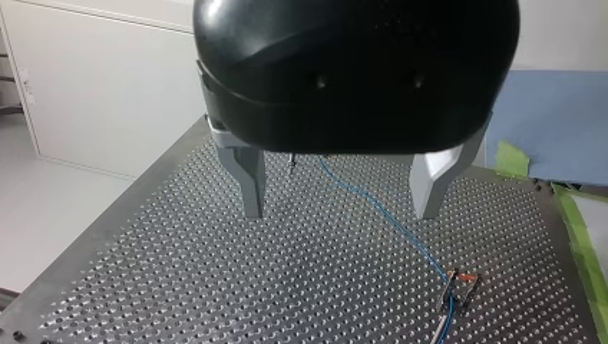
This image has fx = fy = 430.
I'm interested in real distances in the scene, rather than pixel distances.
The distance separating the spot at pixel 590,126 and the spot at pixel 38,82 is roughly 1.9 m.
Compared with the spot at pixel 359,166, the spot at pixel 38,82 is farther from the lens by 0.8 m.
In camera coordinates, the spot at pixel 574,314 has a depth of 0.7 m.
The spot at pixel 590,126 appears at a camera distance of 1.1 m.
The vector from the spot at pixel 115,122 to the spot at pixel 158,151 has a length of 0.2 m.
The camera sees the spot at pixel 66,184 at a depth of 1.9 m.
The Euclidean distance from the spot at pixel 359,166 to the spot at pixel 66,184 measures 1.5 m.
